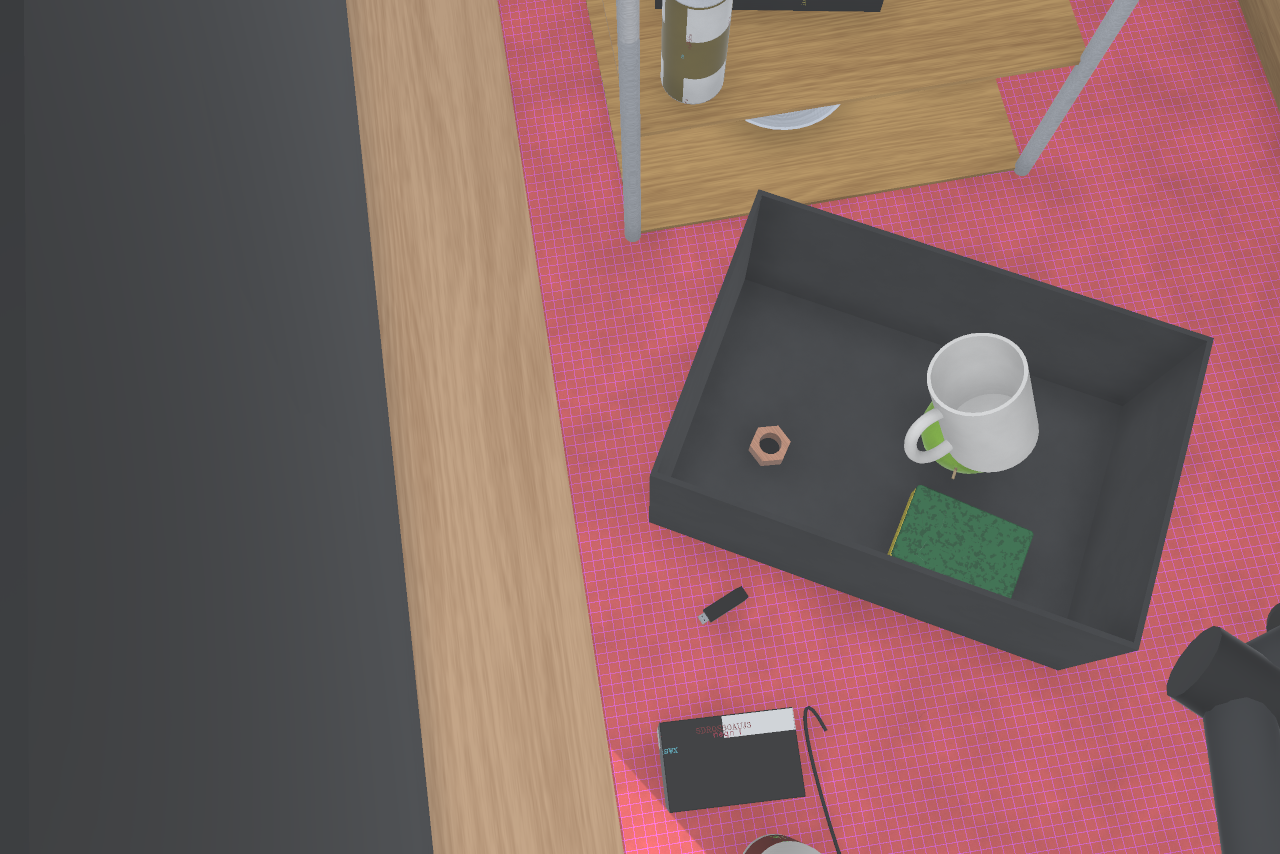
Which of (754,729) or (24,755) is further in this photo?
(754,729)

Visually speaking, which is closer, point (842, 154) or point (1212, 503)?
point (1212, 503)

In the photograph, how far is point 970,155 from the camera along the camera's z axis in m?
1.138

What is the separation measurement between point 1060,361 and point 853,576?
0.929 ft

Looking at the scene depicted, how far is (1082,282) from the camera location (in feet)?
3.620

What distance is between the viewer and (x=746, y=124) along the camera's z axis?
1149 millimetres

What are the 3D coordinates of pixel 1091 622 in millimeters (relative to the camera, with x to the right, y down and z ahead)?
(372, 161, 941)

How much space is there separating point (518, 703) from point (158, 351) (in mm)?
921

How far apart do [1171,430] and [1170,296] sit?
0.241m

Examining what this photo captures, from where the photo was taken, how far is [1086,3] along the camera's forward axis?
1.195 metres

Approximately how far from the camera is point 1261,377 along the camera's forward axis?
107.5cm

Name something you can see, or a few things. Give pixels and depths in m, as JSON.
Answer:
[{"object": "plug", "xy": [723, 605], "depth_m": 1.006}, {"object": "box", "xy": [730, 760], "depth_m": 0.822}]

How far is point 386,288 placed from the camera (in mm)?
1801

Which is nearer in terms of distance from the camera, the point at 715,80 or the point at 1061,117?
the point at 715,80

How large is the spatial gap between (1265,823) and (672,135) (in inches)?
30.71

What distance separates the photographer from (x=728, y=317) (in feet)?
3.483

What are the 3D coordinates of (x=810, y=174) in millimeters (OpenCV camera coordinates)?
(169, -250, 1133)

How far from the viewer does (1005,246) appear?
3.657 ft
